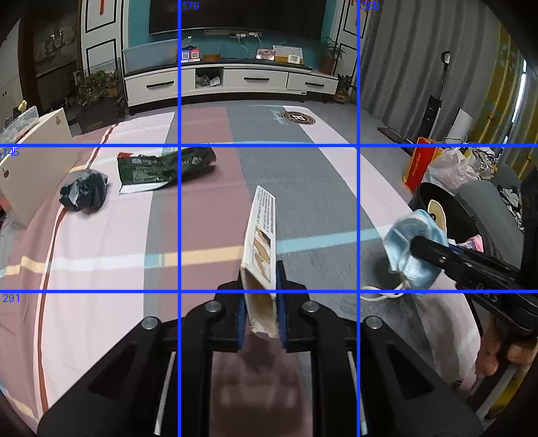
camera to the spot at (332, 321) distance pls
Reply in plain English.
Roughly 6.2 cm from the viewpoint.

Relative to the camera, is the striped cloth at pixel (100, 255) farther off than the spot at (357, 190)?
No.

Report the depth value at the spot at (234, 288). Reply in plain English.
8.5 cm or so.

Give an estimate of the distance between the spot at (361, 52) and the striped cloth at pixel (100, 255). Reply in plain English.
It comes to 294.6 cm.

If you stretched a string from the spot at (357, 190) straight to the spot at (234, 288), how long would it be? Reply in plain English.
Best guess: 26.8 cm.

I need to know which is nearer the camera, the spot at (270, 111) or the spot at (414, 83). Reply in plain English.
the spot at (270, 111)

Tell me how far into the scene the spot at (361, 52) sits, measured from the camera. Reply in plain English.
Maybe 172.5 cm.

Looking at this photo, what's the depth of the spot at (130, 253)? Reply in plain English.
18.2 cm or so.

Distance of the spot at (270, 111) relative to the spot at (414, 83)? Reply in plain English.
My estimate is 212.4 cm.

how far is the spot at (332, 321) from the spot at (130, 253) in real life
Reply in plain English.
Close to 20.0 cm.

